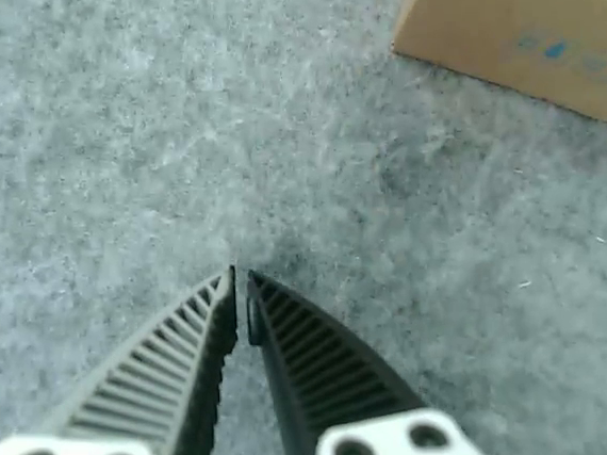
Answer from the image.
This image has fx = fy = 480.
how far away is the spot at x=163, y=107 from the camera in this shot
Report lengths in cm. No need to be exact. ~17 cm
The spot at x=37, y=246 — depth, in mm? ~151 mm
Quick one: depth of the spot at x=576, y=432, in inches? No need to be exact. ~6 in
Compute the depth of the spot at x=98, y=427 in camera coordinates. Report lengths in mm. ~81 mm
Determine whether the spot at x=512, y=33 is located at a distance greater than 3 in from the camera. Yes
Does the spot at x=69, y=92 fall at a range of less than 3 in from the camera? No
